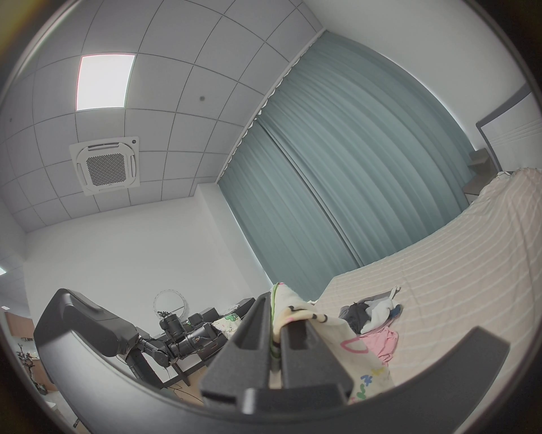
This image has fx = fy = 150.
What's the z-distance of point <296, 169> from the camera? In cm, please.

approximately 183.0 centimeters

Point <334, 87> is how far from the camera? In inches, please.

approximately 49.4 inches

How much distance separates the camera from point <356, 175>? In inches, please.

approximately 54.2 inches

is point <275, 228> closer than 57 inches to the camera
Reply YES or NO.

NO

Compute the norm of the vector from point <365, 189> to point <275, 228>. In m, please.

approximately 1.369 meters

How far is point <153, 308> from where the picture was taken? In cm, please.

approximately 155.6 centimeters

